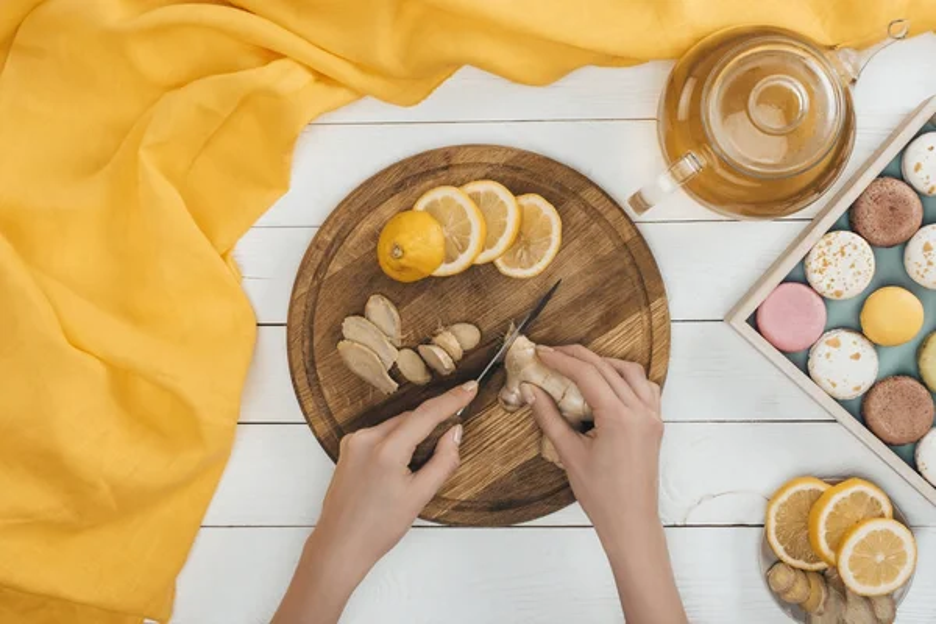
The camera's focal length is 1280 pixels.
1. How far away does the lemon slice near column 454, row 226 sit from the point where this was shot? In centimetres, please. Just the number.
88.1
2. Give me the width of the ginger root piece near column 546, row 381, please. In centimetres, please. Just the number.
4.4
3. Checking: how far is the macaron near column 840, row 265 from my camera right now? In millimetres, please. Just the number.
881
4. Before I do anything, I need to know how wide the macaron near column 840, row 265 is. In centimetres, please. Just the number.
4.8
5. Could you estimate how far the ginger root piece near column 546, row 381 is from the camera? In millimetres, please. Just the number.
884
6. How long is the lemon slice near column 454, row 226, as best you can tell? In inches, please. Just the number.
2.3
